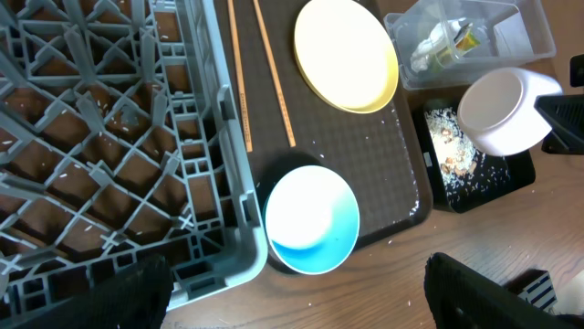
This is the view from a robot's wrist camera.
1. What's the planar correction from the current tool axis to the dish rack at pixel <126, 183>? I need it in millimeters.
To center the dish rack at pixel <126, 183> on the tool axis, the gripper moves 167 millimeters to the left and 74 millimeters down.
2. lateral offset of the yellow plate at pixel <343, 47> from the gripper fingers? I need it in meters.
0.07 meters to the right to line up with the yellow plate at pixel <343, 47>.
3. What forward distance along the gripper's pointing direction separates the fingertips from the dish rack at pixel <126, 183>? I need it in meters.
Something like 0.18 meters.
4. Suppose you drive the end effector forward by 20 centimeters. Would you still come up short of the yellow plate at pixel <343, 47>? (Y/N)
Y
